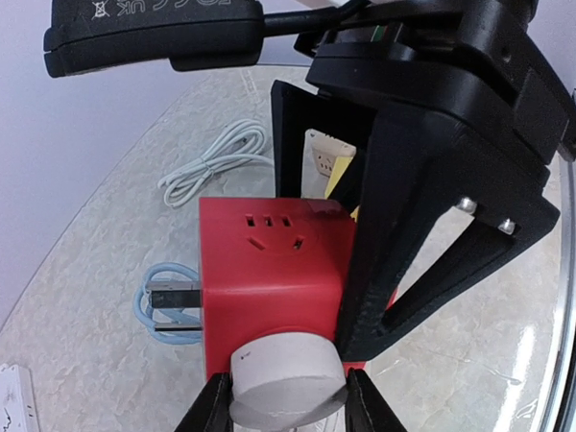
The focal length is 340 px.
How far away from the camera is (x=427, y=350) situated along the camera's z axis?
278mm

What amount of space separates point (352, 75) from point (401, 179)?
0.111ft

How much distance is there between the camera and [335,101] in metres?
0.13

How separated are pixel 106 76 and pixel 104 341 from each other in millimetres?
441

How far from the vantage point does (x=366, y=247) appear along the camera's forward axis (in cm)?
7.8

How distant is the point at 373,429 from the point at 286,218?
0.07 metres

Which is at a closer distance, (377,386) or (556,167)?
(377,386)

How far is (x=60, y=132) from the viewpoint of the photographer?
1.525ft

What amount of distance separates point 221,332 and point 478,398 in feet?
0.90

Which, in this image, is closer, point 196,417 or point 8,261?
point 196,417

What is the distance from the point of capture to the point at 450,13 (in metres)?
0.06

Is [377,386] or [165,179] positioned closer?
[377,386]

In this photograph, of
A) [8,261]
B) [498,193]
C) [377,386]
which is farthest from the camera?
[8,261]

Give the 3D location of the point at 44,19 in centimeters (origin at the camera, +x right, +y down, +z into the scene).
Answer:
(-37.9, -30.9, 37.1)

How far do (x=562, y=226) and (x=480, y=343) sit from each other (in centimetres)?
18.0

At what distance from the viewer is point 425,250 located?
340 millimetres

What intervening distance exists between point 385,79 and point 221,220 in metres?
0.07

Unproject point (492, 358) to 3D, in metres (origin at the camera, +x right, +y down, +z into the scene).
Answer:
(0.188, 0.131, 0.255)

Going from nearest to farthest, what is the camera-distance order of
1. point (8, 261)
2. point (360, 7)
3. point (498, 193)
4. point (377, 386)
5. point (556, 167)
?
point (498, 193), point (360, 7), point (377, 386), point (556, 167), point (8, 261)

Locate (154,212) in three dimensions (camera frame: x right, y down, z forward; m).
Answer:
(-0.198, -0.005, 0.476)

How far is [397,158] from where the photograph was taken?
0.06 meters

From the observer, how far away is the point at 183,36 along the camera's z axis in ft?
0.21

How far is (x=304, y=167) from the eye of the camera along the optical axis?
45.6cm
